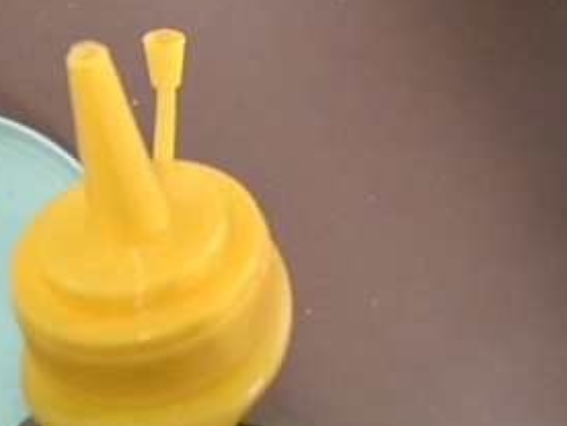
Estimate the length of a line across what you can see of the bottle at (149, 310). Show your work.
True size ≈ 4.0 cm
Edge pixels: (19, 325), (291, 294)
Size in pixels = sqrt((291 - 19)^2 + (325 - 294)^2) = 274 px
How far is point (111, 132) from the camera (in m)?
0.105
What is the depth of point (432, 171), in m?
0.442
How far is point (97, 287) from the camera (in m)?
0.104
